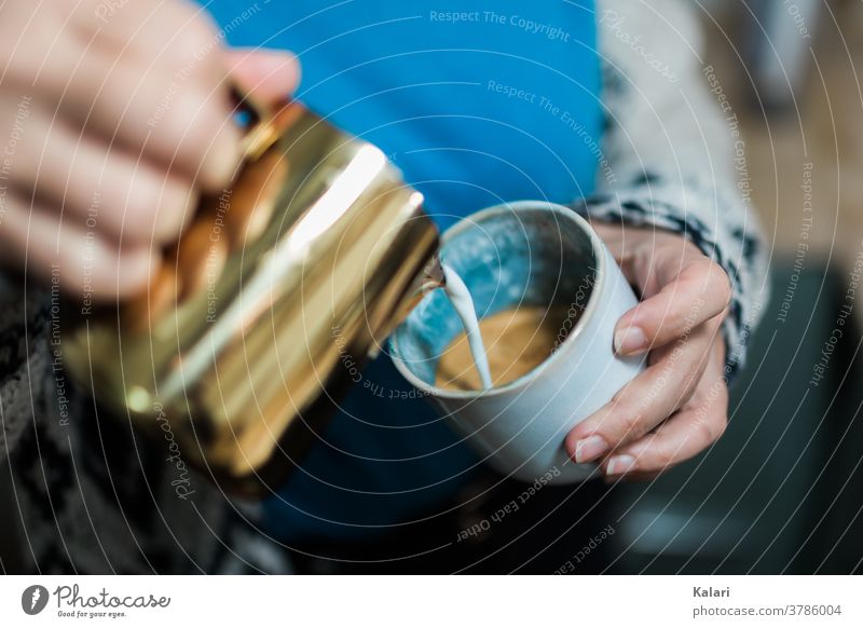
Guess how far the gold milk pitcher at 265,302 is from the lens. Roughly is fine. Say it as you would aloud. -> Twenty-eight centimetres
